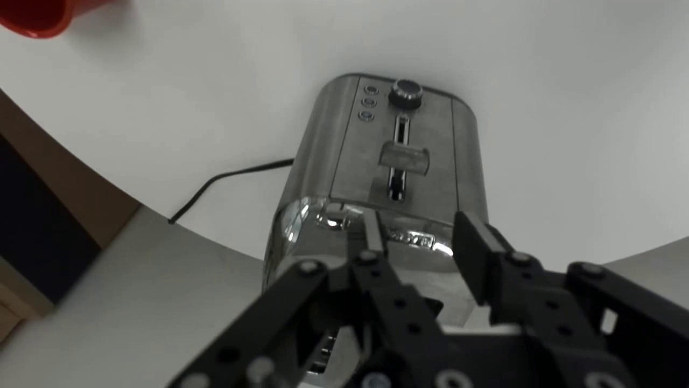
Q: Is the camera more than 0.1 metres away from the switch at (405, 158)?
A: yes
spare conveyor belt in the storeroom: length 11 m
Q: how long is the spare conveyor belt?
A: 11 m
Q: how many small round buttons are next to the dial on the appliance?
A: three
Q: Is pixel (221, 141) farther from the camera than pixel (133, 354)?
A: no
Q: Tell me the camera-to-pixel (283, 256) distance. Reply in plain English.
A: Pixel (283, 256) has a depth from the camera of 0.248 metres.
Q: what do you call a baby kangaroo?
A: a joey
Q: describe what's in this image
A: A silver toaster with a dial, buttons and a lever sits on a white round-edged table, with black gripper fingers in front of it and part of a red object at the top left.
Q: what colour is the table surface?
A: white
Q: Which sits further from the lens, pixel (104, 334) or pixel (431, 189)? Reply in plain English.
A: Of pixel (431, 189) and pixel (104, 334), the more distant from the viewpoint is pixel (104, 334).
